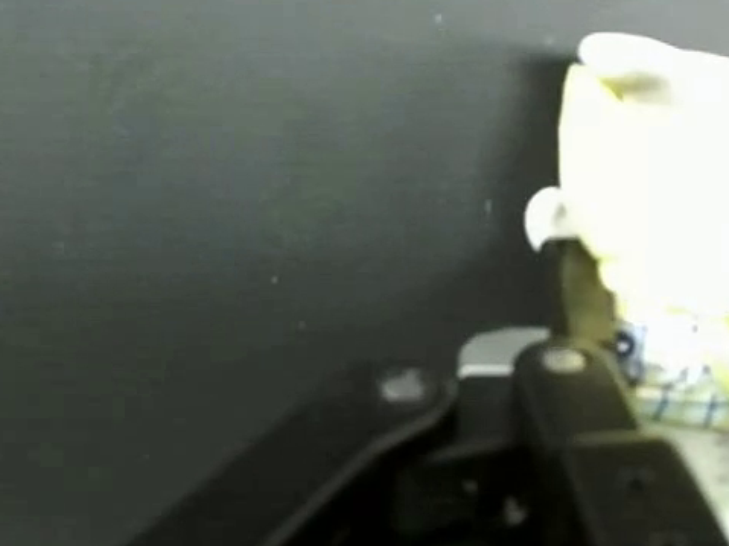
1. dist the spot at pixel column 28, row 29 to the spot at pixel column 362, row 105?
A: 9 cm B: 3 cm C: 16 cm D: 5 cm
D
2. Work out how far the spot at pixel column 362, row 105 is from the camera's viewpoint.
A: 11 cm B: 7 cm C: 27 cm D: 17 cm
D
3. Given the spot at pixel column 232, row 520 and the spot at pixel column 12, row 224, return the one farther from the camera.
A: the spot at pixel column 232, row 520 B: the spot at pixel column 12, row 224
B
